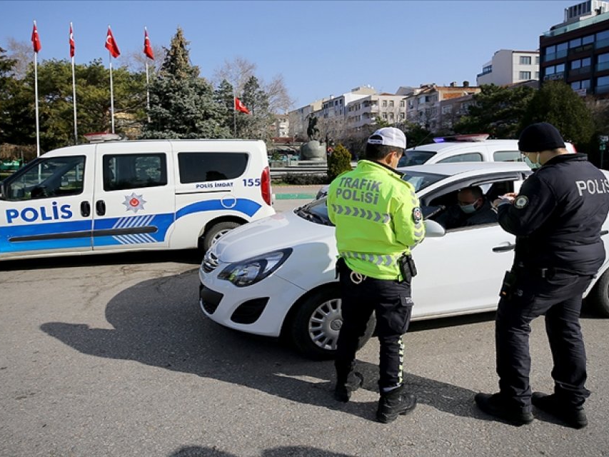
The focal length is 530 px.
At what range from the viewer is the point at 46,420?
326cm

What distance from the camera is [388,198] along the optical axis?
3.04m

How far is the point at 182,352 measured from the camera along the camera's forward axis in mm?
4317

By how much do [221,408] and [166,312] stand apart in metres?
2.19

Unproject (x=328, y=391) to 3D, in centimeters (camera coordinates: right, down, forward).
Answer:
(16, 111, 361)

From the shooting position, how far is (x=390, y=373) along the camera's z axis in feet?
10.4

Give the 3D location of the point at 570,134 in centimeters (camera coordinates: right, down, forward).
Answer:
(1843, -652, 3704)

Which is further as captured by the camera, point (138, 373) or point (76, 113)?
point (76, 113)

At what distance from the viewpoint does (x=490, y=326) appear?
484 centimetres

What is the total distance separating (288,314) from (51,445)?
177 centimetres

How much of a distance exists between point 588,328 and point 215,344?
327cm

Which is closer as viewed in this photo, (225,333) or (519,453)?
(519,453)

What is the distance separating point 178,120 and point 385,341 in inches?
997

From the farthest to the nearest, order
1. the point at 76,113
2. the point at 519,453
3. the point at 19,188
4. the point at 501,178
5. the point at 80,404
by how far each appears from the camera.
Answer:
the point at 76,113 > the point at 19,188 > the point at 501,178 > the point at 80,404 > the point at 519,453

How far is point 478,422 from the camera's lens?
10.5 feet

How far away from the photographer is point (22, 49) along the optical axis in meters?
50.5

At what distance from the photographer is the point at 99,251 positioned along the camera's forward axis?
7261 millimetres

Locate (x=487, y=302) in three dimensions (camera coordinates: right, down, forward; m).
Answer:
(1.55, 0.63, 4.52)

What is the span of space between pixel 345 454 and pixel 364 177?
5.09 ft

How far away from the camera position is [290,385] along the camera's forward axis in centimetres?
372

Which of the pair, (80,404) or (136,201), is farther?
(136,201)

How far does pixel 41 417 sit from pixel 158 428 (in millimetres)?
788

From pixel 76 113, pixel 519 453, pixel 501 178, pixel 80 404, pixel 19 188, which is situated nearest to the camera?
pixel 519 453
